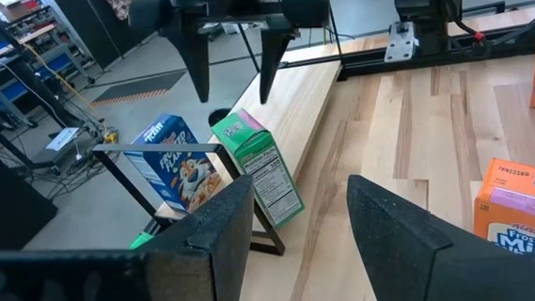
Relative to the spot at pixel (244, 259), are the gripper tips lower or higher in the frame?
Higher

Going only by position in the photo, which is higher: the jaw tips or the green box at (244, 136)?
The green box at (244, 136)

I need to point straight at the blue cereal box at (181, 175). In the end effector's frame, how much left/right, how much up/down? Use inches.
5.1in to the left, then 5.0in down

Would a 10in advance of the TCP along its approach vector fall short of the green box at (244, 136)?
No

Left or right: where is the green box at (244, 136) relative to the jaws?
Left

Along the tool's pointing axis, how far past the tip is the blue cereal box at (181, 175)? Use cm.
Around 25.2cm

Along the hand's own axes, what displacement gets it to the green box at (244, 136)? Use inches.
1.5in to the left, then 1.8in down, then 7.0in forward

